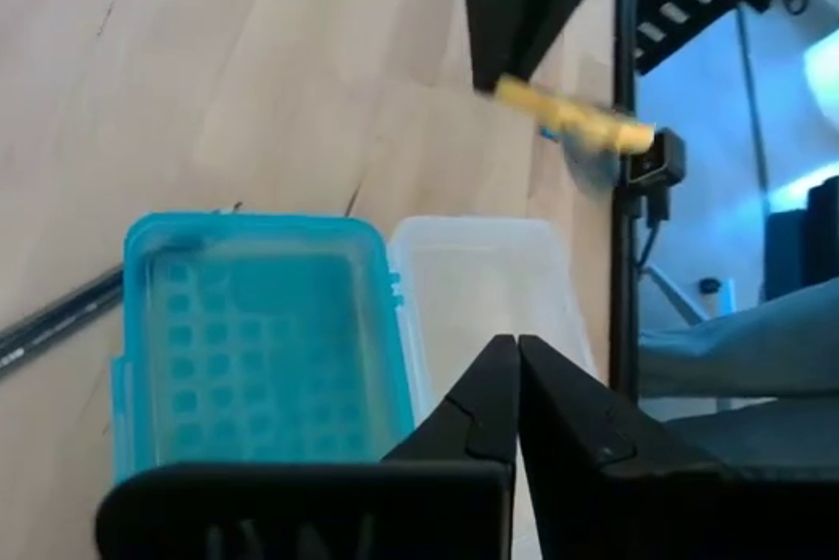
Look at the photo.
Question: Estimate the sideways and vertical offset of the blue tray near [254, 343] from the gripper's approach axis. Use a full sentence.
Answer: The sideways and vertical offset from the gripper's axis to the blue tray near [254, 343] is 12.9 centimeters left and 7.9 centimeters down.

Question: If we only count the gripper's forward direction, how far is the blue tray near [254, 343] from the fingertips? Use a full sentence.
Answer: For the fingertips to be even with the blue tray near [254, 343], the arm must advance 16.3 centimeters.

